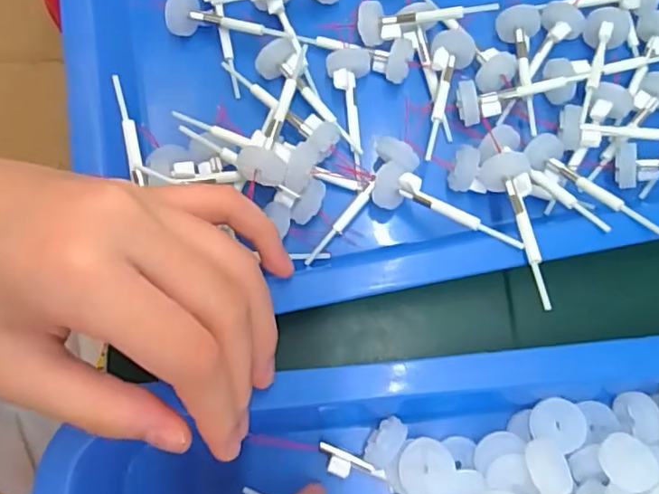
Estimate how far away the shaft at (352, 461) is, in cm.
23.9
